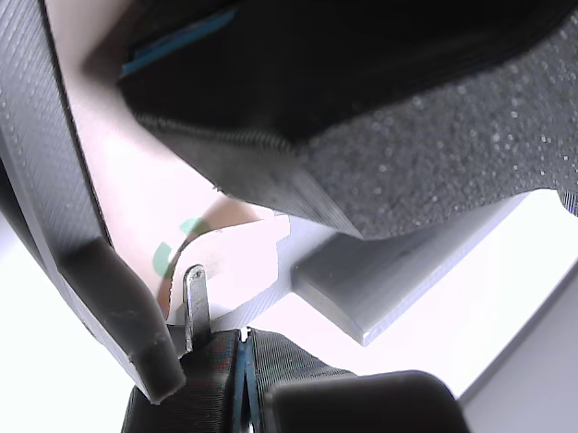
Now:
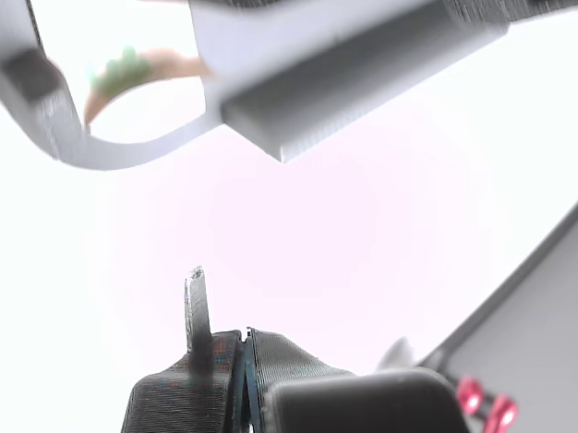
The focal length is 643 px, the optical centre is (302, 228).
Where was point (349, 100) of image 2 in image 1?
[426, 267]
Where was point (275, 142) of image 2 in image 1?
[357, 324]
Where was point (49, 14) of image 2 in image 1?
[119, 209]
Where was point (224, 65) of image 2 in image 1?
[299, 235]
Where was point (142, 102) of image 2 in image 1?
[216, 287]
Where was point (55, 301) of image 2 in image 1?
out of view
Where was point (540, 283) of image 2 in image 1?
[535, 346]
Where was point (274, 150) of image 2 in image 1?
[356, 330]
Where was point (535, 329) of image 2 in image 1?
[530, 391]
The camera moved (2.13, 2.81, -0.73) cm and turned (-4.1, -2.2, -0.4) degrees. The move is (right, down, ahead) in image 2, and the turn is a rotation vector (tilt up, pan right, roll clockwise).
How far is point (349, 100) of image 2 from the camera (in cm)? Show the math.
Match in image 1: (426, 267)
Lens distortion: small
Without the rotation = (426, 267) rotated by (4.1, 2.2, 0.4) degrees = (451, 222)
Disparity in y = 222 - 100 = 122 px
Pixels from centre = 222 - 228 = -6 px
Depth = (focal length · move down - pixels from centre · move ahead) / disparity = (643 · 2.81 - (-6) · (-0.73)) / 122 = (1806.83 - 4.38) / 122 = 1802.45 / 122 = 14.8 cm
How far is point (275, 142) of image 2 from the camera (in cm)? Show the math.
Match in image 1: (357, 324)
Lens distortion: small
Without the rotation = (357, 324) rotated by (4.1, 2.2, 0.4) degrees = (381, 278)
Disparity in y = 278 - 142 = 136 px
Pixels from centre = 278 - 228 = 50 px
Depth = (focal length · move down - pixels from centre · move ahead) / disparity = (643 · 2.81 - 50 · (-0.73)) / 136 = (1806.83 - (-36.5)) / 136 = 1843.33 / 136 = 13.6 cm
